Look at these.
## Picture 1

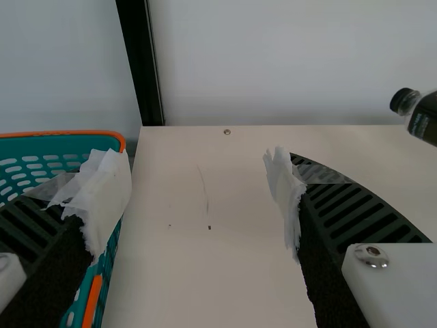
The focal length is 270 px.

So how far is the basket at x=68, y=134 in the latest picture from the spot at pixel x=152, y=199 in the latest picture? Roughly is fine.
roughly 7 inches

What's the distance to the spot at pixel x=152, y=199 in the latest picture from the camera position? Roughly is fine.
17 inches from the camera.

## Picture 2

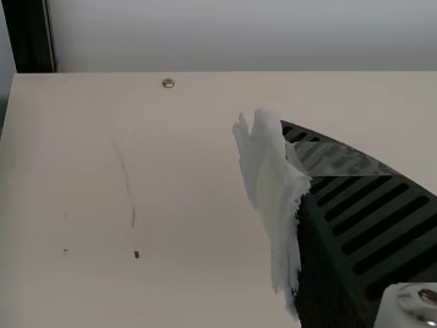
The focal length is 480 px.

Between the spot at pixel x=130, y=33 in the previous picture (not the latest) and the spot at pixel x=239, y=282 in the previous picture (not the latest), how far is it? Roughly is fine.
That's roughly 16 inches.

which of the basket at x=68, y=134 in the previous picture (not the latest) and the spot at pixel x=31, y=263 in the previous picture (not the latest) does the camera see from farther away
The farther one is the basket at x=68, y=134 in the previous picture (not the latest).

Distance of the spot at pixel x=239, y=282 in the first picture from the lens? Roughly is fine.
The depth is 14 inches.

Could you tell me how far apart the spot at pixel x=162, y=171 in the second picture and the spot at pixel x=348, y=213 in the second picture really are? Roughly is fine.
About 14 inches apart.

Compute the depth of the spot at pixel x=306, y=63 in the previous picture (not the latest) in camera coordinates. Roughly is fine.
Its depth is about 20 inches.

